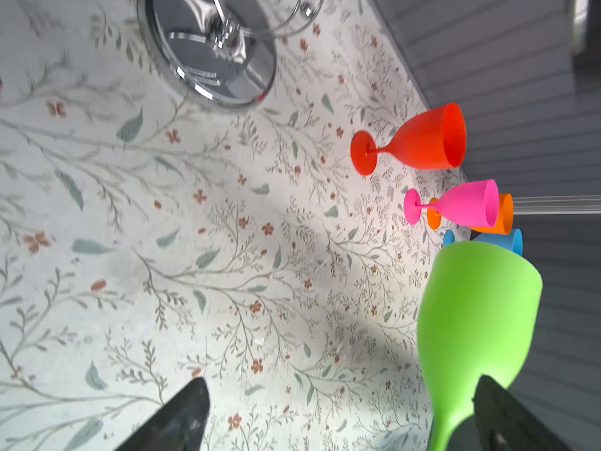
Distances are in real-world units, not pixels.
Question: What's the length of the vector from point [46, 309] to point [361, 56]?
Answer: 20.7 in

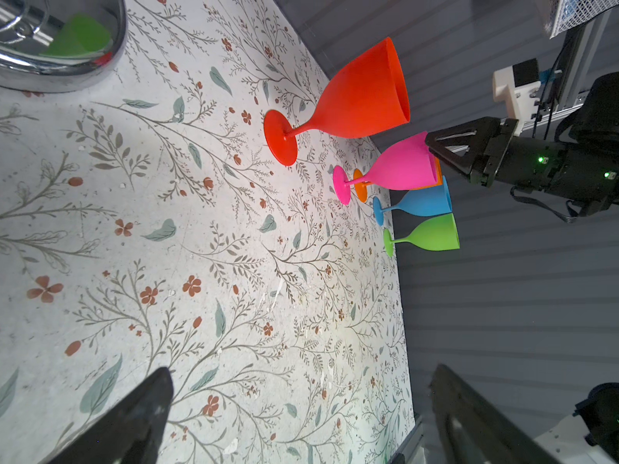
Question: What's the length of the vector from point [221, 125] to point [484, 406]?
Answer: 11.6 in

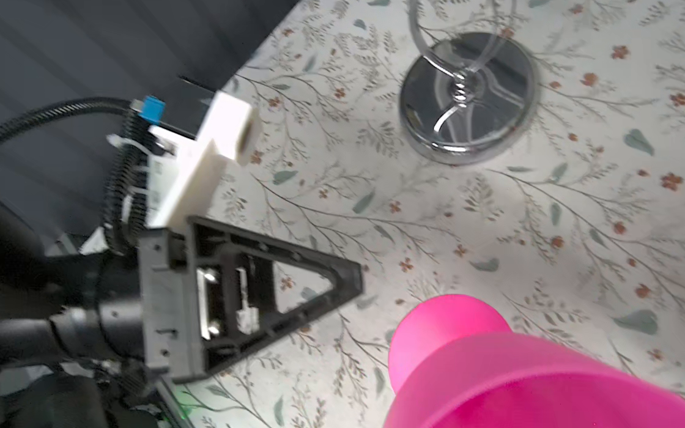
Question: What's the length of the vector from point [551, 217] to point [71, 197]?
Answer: 23.5 in

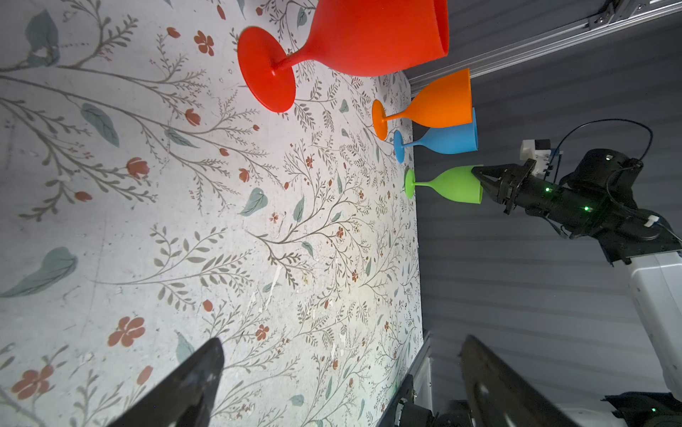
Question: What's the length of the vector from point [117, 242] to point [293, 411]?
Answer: 9.0 in

